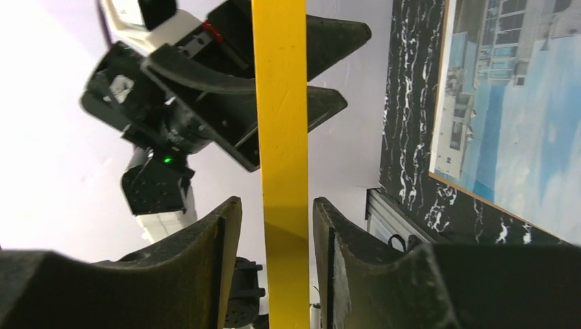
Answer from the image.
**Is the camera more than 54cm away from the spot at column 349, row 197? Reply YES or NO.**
YES

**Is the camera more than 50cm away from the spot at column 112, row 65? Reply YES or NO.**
NO

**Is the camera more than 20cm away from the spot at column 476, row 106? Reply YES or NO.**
YES

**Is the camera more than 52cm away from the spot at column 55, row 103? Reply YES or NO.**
YES

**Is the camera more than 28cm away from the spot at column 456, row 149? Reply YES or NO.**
YES

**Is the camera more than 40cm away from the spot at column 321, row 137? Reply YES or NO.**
YES

